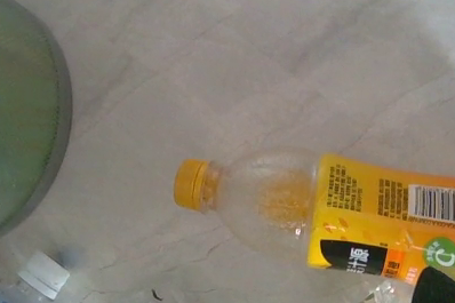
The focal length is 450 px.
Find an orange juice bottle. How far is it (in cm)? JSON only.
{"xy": [329, 210], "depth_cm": 22.0}
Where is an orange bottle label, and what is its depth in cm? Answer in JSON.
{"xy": [385, 222], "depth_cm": 21.4}
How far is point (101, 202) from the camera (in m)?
0.330
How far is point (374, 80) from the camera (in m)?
0.280
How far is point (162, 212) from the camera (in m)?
0.314
